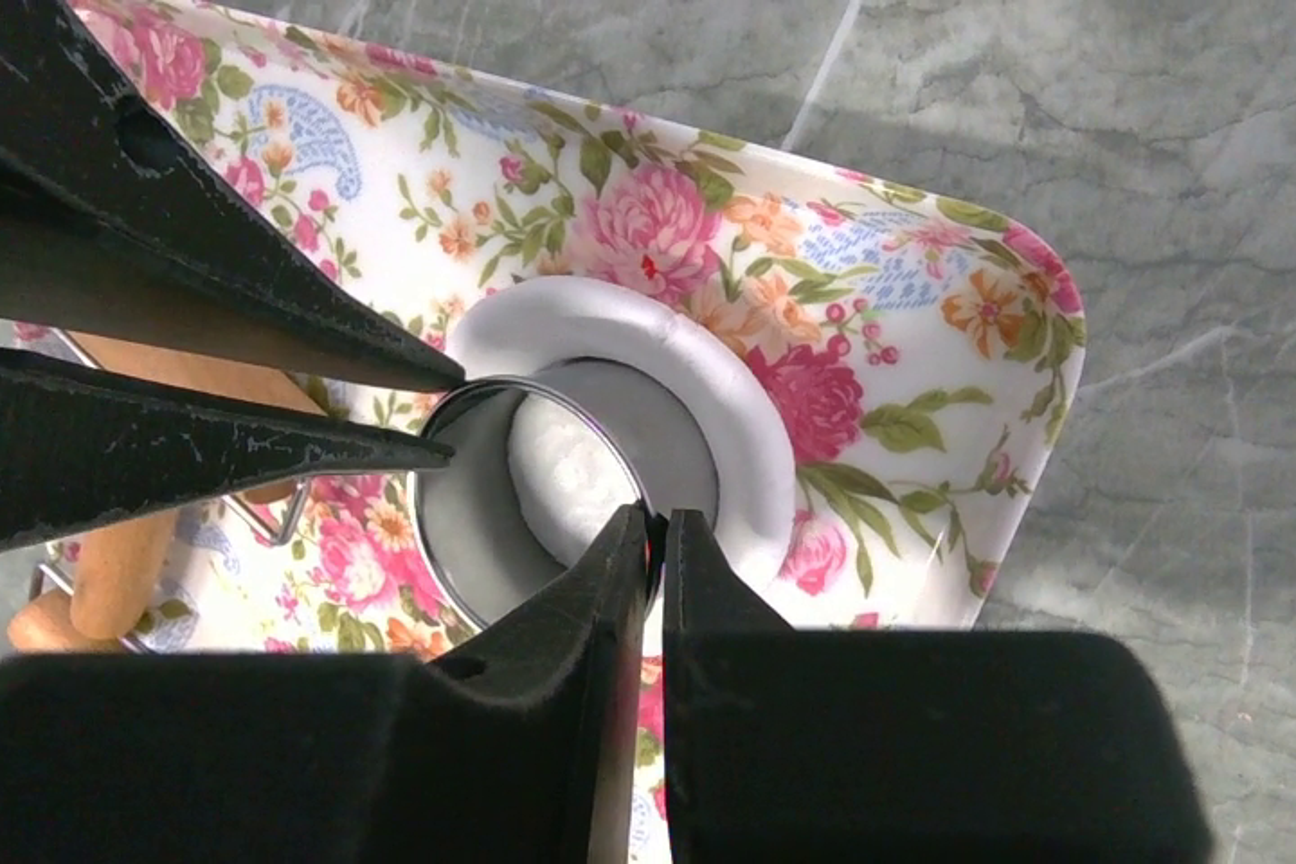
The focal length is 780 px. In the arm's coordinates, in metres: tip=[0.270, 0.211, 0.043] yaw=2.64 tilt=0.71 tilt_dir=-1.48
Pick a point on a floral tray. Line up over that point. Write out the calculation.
Floral tray: at (454, 180)
Spot straight below the gripper: (696, 500)
Gap right in the picture ≈ -0.068 m
Gap up in the picture ≈ 0.063 m
Picture right, in the arm's axes = (cos(yaw), sin(yaw)) = (cos(2.64), sin(2.64)) = (-0.877, 0.481)
Picture up, in the arm's axes = (-sin(yaw), cos(yaw)) = (-0.481, -0.877)
Move = gap right × picture right + gap up × picture up = -0.068 × (-0.877, 0.481) + 0.063 × (-0.481, -0.877) = (0.029, -0.088) m
New position = tip + move = (0.270, 0.211) + (0.029, -0.088) = (0.299, 0.123) m
Length of the move = √(0.029² + (-0.088)²) = 0.093 m
Already lined up (within 0.02 m)? 0.093 ≥ 0.02, so no
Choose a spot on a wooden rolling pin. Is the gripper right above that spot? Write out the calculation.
Wooden rolling pin: at (126, 548)
Spot straight below the gripper: (696, 500)
Gap right in the picture ≈ -0.194 m
Gap up in the picture ≈ -0.047 m
Picture right, in the arm's axes = (cos(yaw), sin(yaw)) = (cos(2.64), sin(2.64)) = (-0.877, 0.481)
Picture up, in the arm's axes = (-sin(yaw), cos(yaw)) = (-0.481, -0.877)
Move = gap right × picture right + gap up × picture up = -0.194 × (-0.877, 0.481) + (-0.047) × (-0.481, -0.877) = (0.193, -0.052) m
New position = tip + move = (0.270, 0.211) + (0.193, -0.052) = (0.463, 0.159) m
Length of the move = √(0.193² + (-0.052)²) = 0.200 m
Lined up (within 0.02 m)? 0.200 ≥ 0.02, so no
